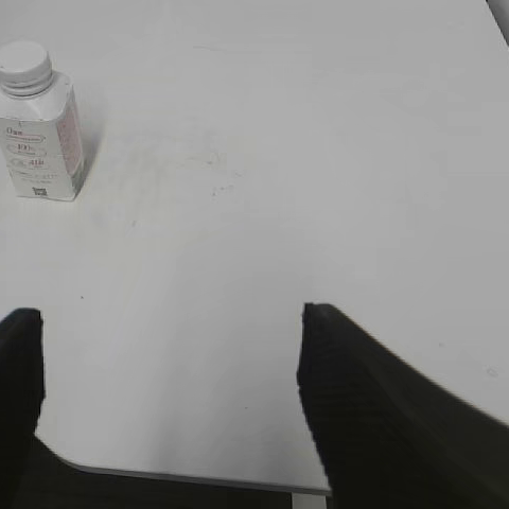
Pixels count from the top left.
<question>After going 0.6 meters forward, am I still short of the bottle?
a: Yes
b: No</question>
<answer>b: No</answer>
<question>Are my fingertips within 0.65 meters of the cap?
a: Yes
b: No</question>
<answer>a: Yes</answer>
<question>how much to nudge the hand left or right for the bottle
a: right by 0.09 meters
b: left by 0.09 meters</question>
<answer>b: left by 0.09 meters</answer>
